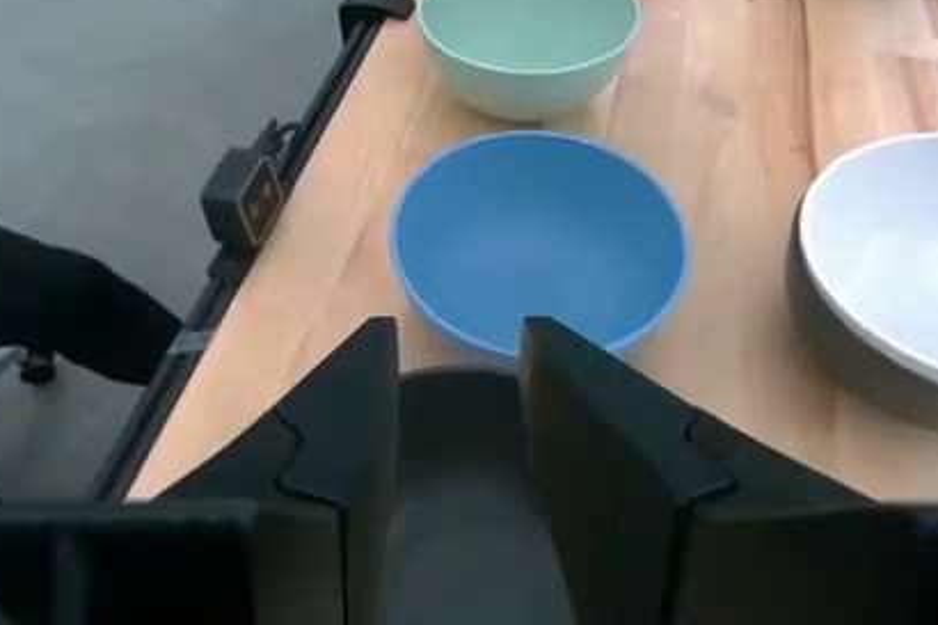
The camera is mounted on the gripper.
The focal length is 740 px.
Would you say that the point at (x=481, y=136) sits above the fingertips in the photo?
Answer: yes
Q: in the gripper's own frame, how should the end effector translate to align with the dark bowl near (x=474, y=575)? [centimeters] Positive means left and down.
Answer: (-2.0, 19.0)
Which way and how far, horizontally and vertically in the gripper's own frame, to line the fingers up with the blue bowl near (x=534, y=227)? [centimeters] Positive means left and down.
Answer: (-7.0, 10.7)
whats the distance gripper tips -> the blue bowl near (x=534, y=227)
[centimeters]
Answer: 34.7
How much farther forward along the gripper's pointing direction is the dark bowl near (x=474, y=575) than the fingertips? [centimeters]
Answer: 13.8
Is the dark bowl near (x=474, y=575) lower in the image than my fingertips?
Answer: yes
